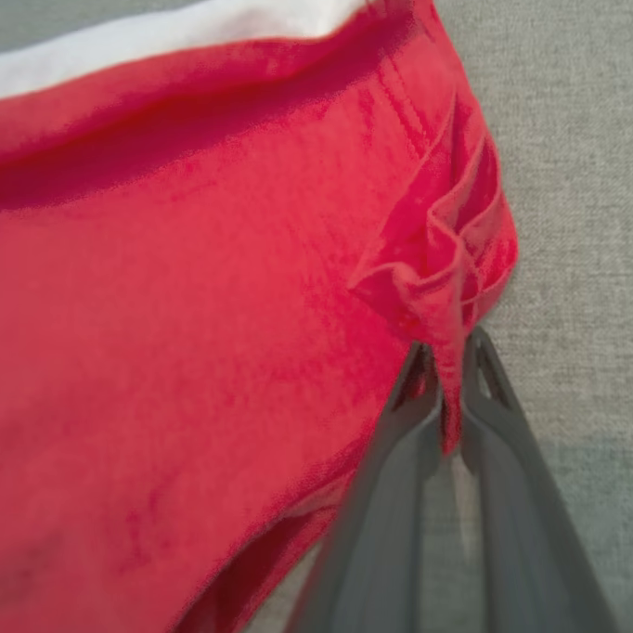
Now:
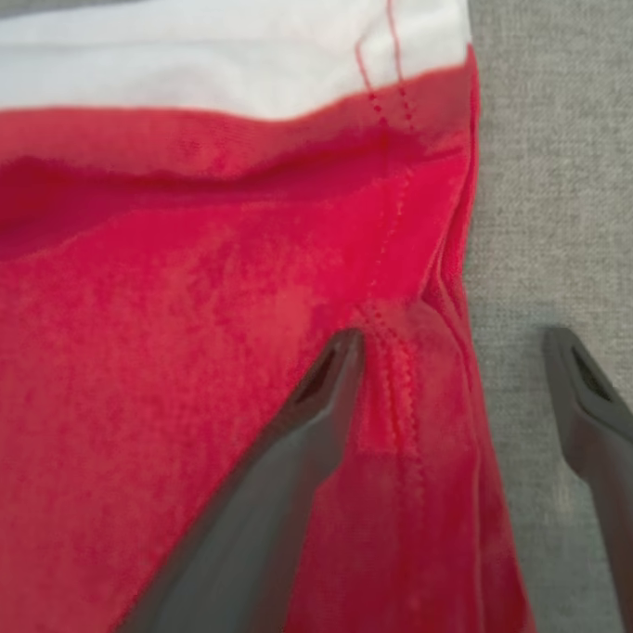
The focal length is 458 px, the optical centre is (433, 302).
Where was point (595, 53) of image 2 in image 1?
out of view
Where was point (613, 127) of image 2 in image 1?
out of view
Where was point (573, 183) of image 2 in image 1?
out of view
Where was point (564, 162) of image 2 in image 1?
out of view
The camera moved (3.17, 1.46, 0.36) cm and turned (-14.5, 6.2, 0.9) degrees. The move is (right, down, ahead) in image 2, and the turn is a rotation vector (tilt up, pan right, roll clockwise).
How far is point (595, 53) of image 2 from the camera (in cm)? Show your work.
Same point in image 1: out of view, so can't triangulate
Depth by eye ≈ 10.5 cm
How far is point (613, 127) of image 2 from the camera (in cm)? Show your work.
Same point in image 1: out of view, so can't triangulate
Depth by eye ≈ 10.3 cm
